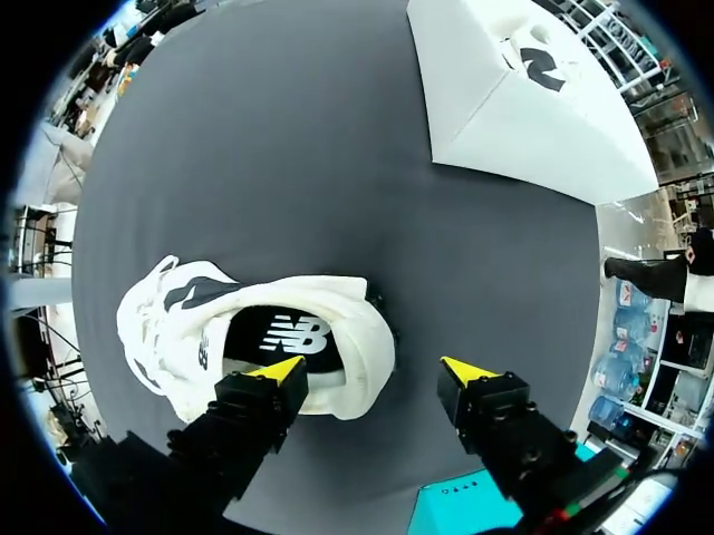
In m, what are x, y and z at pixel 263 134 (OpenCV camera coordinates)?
(-0.115, -0.147, 0.194)

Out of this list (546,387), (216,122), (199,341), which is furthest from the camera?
(546,387)

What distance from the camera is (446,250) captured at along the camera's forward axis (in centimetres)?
21.3

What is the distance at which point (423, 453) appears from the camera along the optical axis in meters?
0.211

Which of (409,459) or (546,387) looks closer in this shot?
(409,459)

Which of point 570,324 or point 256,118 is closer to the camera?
point 256,118

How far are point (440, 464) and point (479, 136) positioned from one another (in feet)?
1.161

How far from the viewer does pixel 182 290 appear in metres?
0.137

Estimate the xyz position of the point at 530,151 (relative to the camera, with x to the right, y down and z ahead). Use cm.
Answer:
(13.7, -10.8, 15.0)

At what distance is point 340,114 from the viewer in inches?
7.96

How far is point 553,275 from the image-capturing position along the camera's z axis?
0.750ft

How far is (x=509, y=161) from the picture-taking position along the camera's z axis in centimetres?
18.0

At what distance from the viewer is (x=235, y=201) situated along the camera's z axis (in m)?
0.192

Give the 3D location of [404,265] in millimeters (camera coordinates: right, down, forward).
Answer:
(27, -8, 208)

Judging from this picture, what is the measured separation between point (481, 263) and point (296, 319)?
0.178m

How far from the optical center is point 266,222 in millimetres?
196

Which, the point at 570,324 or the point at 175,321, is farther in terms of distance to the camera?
the point at 570,324

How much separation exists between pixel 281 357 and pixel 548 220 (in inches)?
12.72

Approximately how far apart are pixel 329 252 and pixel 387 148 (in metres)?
0.117

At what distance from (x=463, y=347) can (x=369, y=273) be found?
11.9 centimetres

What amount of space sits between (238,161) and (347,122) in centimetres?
12.0

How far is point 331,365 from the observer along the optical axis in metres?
0.160

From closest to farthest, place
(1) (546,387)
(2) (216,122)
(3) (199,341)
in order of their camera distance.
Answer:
1. (3) (199,341)
2. (2) (216,122)
3. (1) (546,387)
